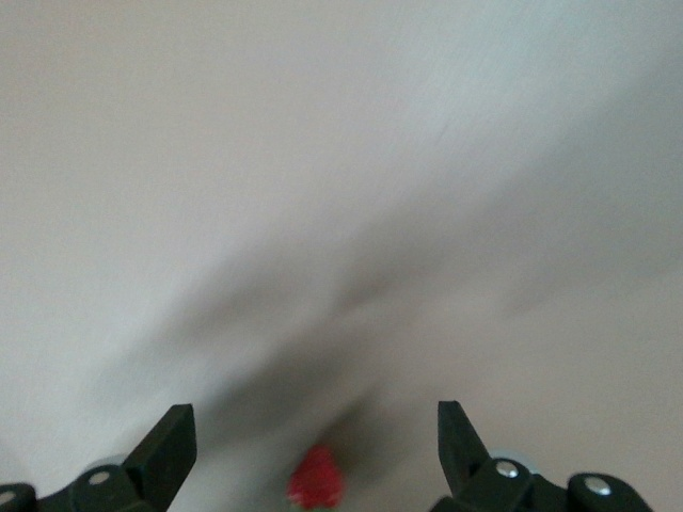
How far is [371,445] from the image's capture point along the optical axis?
9.40 inches

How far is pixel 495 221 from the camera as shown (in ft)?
0.694

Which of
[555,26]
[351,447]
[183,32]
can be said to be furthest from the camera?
[351,447]

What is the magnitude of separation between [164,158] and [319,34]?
106 millimetres

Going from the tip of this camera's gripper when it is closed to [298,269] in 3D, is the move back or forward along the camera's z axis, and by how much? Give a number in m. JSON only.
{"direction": "forward", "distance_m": 0.065}

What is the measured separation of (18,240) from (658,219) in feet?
1.163

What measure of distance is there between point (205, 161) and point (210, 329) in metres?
0.096

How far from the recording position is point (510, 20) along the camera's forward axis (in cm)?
19.7

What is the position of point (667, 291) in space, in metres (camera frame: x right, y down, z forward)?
(0.163, 0.017, 0.206)

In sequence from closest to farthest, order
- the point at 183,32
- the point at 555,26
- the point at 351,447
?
the point at 555,26
the point at 183,32
the point at 351,447

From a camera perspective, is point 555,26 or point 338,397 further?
point 338,397

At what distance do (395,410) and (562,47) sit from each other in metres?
0.205

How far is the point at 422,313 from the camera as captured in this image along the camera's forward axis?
0.733 feet

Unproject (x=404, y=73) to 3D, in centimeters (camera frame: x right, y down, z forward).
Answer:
(3.1, -9.3, 20.7)

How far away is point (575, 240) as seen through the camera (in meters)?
0.208

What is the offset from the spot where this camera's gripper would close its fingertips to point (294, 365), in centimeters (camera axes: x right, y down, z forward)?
(-1.8, 0.2, 7.3)

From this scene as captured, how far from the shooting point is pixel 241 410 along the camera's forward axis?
24.6cm

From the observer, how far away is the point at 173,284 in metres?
0.239

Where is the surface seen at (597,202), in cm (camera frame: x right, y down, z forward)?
(12.6, -2.8, 20.4)

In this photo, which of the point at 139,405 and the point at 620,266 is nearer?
the point at 620,266

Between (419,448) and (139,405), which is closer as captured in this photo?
(419,448)

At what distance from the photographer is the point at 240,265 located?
232 mm

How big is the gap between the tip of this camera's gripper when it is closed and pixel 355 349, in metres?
0.070

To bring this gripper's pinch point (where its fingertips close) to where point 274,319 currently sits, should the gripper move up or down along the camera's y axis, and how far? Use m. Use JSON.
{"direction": "up", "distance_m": 0.025}

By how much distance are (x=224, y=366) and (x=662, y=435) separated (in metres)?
0.242

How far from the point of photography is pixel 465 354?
224mm

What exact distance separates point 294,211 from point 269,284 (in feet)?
0.142
